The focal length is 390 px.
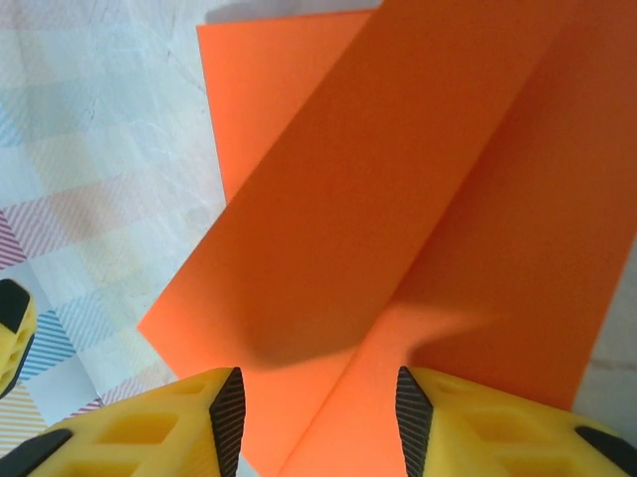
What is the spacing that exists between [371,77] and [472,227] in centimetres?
3.2

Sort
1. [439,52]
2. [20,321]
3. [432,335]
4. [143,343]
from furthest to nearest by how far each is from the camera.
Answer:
[143,343], [20,321], [432,335], [439,52]

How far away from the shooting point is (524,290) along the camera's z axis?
0.066 meters

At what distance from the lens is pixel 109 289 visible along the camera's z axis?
10.90 inches

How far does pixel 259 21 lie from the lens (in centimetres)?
8.2

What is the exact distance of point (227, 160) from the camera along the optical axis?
109mm

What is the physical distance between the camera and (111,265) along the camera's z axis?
246 mm

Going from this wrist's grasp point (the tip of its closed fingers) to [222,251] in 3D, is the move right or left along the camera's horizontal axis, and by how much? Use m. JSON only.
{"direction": "left", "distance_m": 0.027}

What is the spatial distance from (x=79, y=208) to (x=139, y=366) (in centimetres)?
13.6

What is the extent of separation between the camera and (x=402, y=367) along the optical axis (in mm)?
87

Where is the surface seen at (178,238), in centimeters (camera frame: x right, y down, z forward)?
(-5.4, -0.1, 15.7)

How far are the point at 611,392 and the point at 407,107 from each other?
57 mm

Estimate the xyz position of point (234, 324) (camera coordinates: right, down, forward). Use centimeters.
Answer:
(-2.4, 2.5, 11.7)

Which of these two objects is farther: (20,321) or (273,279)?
(20,321)

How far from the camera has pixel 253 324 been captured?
113mm

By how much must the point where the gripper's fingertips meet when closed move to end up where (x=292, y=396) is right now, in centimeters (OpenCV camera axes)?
(-0.8, 1.2, 2.5)

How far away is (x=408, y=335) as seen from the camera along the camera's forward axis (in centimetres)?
8.8

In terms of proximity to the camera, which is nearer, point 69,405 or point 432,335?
point 432,335

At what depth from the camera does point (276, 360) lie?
114mm

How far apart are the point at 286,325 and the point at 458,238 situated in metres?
0.055

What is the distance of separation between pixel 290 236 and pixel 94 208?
6.99 inches

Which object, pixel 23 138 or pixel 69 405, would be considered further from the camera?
pixel 69 405

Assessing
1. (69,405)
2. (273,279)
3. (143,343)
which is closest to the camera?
(273,279)

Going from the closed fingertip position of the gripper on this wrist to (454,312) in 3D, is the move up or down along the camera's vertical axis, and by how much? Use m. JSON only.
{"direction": "up", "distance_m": 0.021}

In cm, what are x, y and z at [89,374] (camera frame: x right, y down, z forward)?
(-34.6, 20.7, 59.6)

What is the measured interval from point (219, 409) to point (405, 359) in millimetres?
43

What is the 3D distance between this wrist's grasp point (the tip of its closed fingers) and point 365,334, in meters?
0.017
